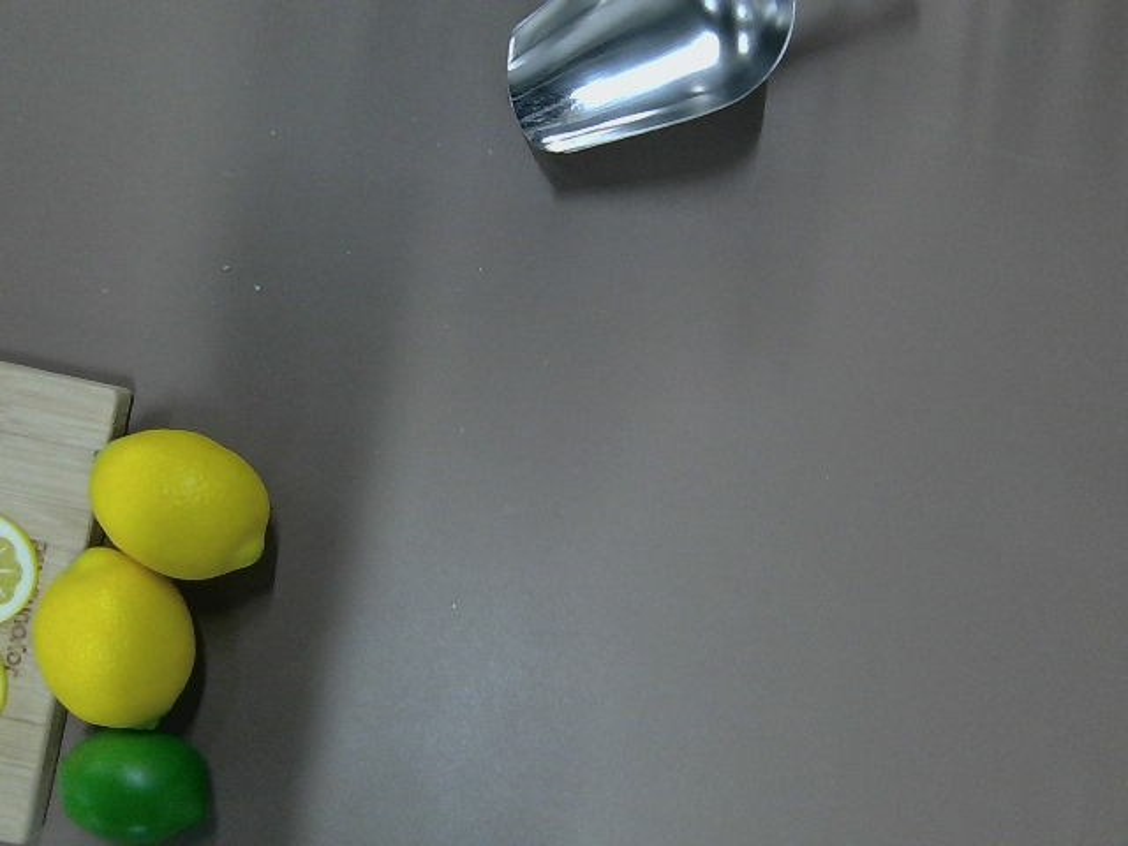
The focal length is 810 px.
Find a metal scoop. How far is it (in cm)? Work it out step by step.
Pixel: (605, 71)
Endpoints: (508, 76), (767, 76)
Apparent span = 767 - 508 = 259 px
Real span ≈ 13.2 cm
Distance from the camera = focal length * real span / apparent span = 810 * 13.2 / 259 = 41.3 cm
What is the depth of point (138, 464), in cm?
37.9
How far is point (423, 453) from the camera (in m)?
0.437
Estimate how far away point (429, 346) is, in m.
0.437
